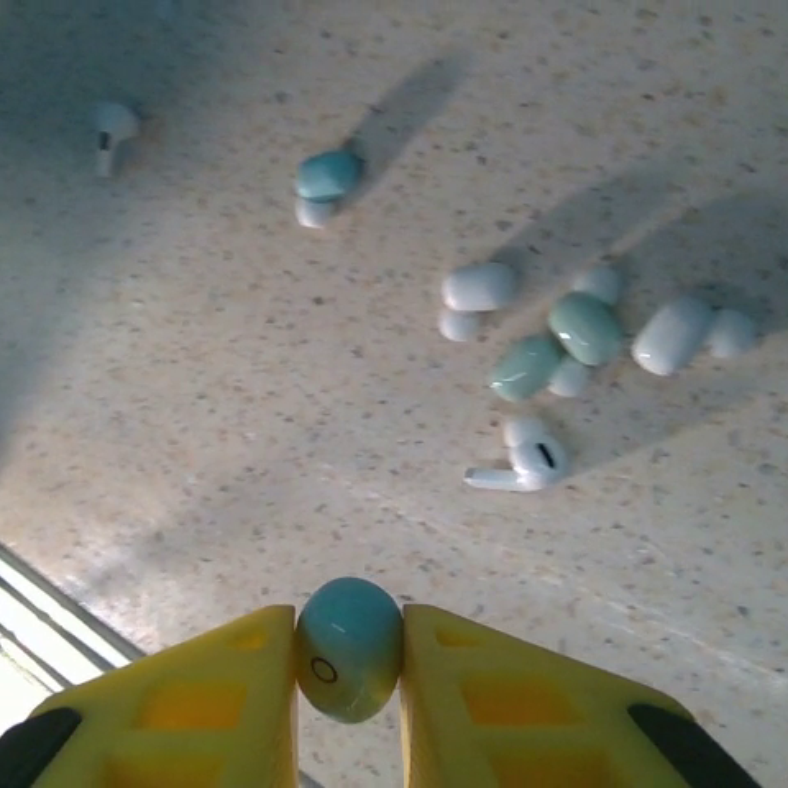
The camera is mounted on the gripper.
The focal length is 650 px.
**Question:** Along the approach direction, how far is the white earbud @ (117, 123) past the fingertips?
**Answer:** 21.5cm

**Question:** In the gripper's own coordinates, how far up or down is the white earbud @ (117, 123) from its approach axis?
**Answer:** up: 5.8cm

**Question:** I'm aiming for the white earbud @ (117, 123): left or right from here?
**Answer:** left

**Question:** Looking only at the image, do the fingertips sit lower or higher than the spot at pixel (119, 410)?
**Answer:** lower

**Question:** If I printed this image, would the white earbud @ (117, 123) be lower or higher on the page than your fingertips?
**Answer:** higher

